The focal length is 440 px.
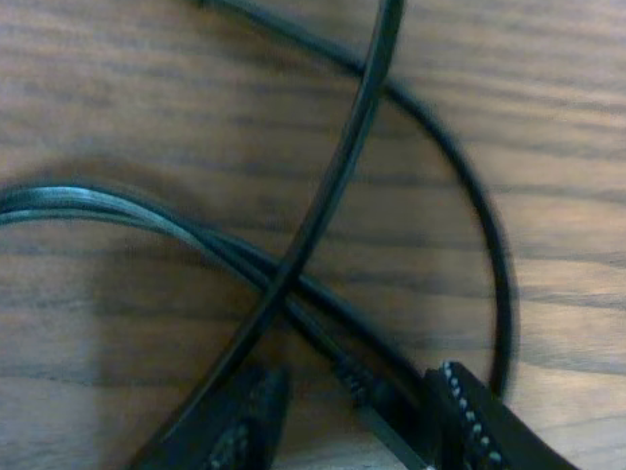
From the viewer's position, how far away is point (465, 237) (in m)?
0.114

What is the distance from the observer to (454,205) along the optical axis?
0.115 m

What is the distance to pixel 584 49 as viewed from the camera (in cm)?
12.5

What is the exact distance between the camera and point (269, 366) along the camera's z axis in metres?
0.104

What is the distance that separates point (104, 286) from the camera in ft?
0.331

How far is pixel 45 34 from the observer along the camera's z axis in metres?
0.104

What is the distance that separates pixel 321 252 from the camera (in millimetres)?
108

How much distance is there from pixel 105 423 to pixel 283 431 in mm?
38

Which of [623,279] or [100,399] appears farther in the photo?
[623,279]

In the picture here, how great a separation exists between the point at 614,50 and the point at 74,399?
6.87 inches

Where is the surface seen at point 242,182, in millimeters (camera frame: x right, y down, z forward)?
(-16, -13, 107)

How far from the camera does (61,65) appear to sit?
104 millimetres

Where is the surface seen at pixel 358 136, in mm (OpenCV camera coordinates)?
(12, -25, 112)

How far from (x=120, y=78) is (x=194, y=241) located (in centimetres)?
4.2

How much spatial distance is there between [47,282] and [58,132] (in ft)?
0.109

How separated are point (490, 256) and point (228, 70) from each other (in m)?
0.083

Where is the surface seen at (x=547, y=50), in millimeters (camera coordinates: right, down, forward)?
(70, -55, 123)

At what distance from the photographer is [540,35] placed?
0.404ft

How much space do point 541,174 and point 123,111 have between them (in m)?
0.111
